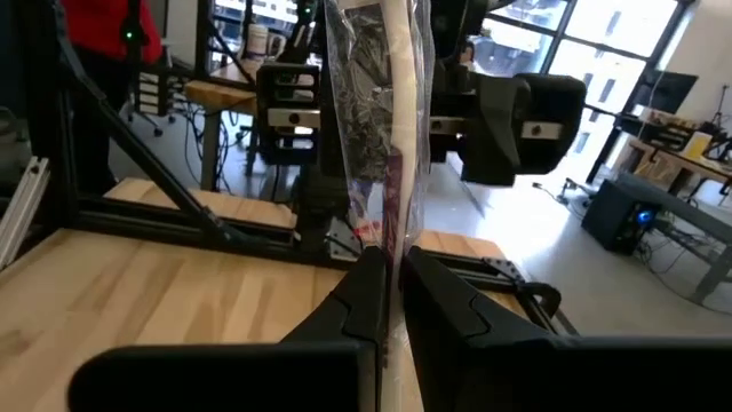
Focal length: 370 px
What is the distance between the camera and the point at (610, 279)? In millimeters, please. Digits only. 2468
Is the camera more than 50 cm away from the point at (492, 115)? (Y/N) N
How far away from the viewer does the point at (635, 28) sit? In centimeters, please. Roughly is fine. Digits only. 397
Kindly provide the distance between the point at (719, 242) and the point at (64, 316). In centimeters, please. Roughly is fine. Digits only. 347
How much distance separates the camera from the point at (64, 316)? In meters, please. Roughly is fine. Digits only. 0.40
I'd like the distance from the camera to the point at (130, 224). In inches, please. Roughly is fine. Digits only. 22
